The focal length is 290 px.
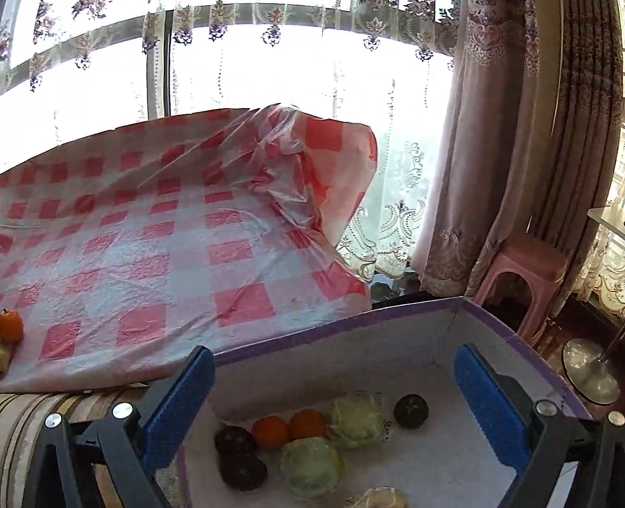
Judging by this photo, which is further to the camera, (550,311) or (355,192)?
(550,311)

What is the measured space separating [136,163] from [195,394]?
27.75 inches

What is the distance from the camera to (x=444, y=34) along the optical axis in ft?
2.62

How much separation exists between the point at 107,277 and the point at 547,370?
0.53 metres

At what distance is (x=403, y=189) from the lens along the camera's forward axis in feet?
3.57

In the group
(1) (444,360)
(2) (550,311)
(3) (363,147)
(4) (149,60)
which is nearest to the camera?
(1) (444,360)

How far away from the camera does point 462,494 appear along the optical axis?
0.627 ft

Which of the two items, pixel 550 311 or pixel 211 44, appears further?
pixel 550 311

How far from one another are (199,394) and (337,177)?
1.300 feet

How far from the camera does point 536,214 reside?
114.8cm

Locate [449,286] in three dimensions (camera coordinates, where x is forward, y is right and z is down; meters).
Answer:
(1.148, 0.585, 0.137)

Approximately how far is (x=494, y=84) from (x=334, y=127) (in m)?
0.69

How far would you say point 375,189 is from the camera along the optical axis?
1094 mm

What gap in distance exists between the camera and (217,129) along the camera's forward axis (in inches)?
26.05

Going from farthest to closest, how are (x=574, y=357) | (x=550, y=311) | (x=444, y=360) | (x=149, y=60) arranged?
(x=550, y=311) → (x=574, y=357) → (x=149, y=60) → (x=444, y=360)

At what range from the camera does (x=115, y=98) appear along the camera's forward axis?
641 millimetres

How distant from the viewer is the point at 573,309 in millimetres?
1137

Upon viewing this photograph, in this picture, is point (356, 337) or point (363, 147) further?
point (363, 147)

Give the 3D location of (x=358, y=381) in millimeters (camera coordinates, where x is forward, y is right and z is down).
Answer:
(319, 53, 150)

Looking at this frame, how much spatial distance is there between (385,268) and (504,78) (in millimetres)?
937

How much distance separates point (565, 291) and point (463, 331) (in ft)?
4.30

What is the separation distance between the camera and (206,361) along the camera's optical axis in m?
0.10

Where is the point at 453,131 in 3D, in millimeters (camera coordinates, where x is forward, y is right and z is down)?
(889, 494, -446)
